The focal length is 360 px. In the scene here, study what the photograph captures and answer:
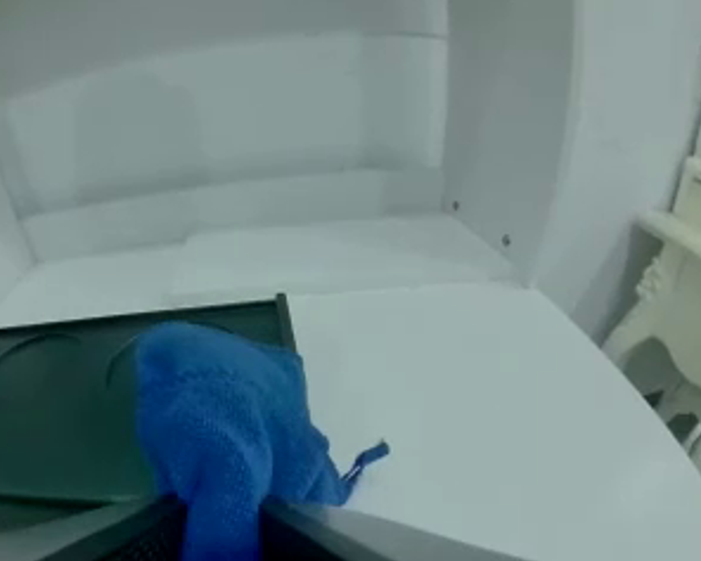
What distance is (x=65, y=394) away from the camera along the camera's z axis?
0.492 ft

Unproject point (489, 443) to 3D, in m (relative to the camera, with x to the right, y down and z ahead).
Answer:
(0.101, 0.108, 0.240)

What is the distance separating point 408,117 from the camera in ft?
1.806

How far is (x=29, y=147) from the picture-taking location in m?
0.405

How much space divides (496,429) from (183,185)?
0.507m

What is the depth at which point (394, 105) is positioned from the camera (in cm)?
53.7

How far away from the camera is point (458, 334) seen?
1.122 feet

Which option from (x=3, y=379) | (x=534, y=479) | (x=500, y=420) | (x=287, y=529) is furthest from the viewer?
(x=500, y=420)

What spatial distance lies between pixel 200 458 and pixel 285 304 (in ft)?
0.456

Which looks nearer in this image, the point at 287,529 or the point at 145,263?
the point at 287,529

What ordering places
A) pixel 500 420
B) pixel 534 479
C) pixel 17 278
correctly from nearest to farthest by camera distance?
pixel 534 479, pixel 500 420, pixel 17 278

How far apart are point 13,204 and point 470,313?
2.286 feet

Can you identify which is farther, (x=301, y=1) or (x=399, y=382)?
(x=301, y=1)

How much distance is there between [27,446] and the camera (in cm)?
11.6

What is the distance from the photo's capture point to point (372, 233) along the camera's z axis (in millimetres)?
510

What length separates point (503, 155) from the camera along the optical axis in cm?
44.6

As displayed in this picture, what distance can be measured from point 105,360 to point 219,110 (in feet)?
1.393

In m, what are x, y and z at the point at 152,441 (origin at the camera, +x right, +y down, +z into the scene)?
(-0.061, 0.052, 0.095)

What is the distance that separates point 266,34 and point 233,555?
56.2 centimetres

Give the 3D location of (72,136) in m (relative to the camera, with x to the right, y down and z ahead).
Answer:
(-0.402, -0.240, 0.423)

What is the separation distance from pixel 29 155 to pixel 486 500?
0.708 meters

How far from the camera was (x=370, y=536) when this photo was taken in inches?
2.93
